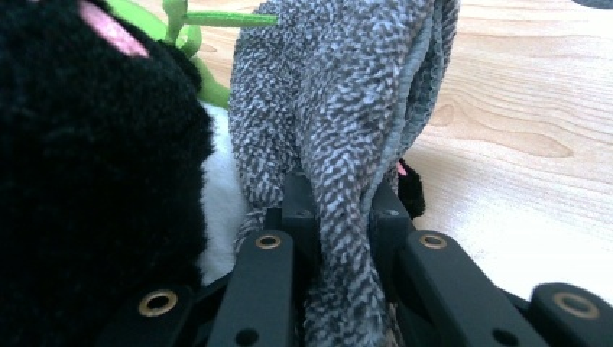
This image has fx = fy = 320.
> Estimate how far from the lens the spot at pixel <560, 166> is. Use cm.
13.8cm.
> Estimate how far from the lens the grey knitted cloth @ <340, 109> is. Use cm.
7.9cm.
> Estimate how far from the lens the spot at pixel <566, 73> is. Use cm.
15.2cm.
